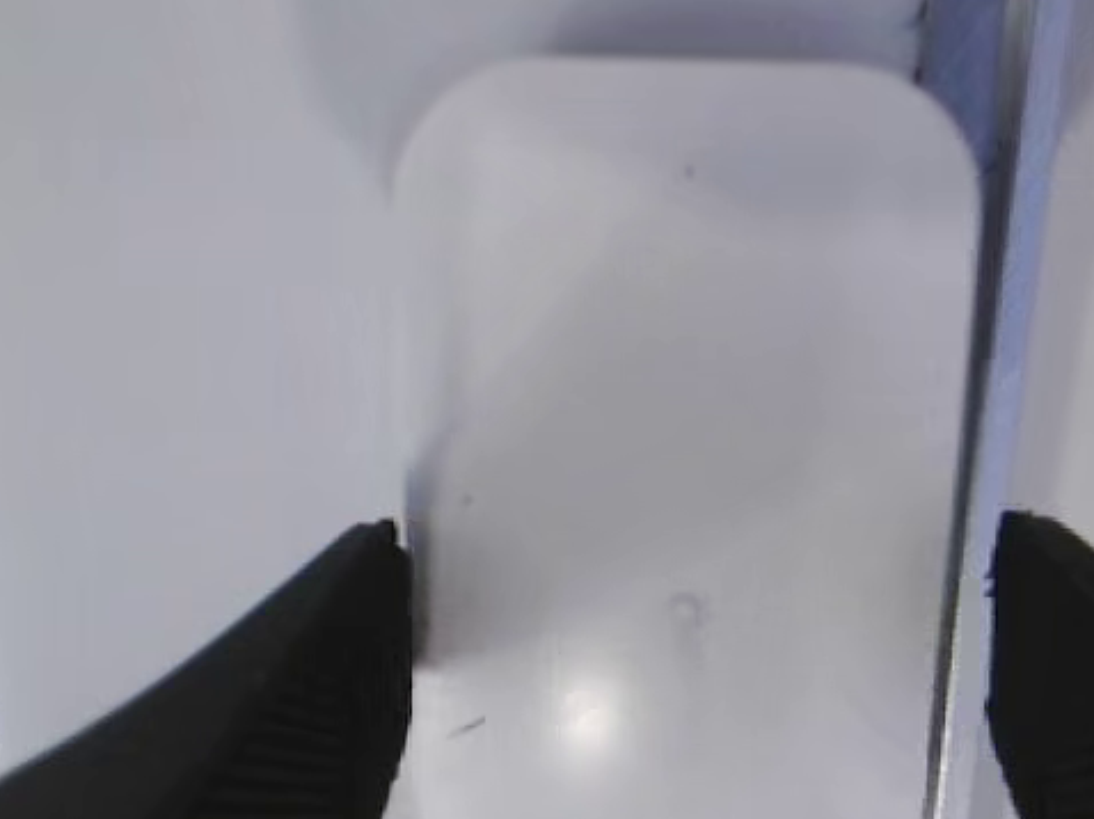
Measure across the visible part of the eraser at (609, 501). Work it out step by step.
True size ≈ 6.1 cm
Edge pixels: (415, 501), (950, 501)
Size in the image = 950 - 415 = 535 px
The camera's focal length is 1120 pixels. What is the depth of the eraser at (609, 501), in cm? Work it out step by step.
Distance from the camera = focal length × true size / size in the image = 1120 × 6.1 / 535 = 12.8 cm
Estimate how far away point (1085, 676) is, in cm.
9.7
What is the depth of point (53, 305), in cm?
15.1
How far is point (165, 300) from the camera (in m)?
0.152
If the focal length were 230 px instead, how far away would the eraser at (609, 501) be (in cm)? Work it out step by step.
Distance from the camera = focal length × true size / size in the image = 230 × 6.1 / 535 = 2.6 cm
